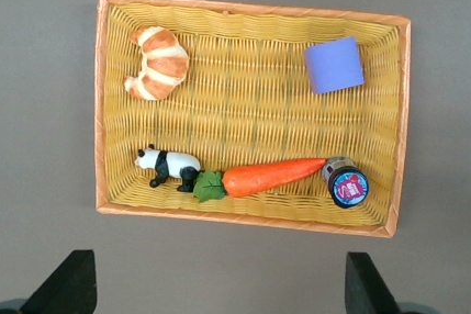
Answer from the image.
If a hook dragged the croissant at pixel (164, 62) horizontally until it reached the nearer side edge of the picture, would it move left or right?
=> Left.
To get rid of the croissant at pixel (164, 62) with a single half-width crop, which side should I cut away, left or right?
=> Left.
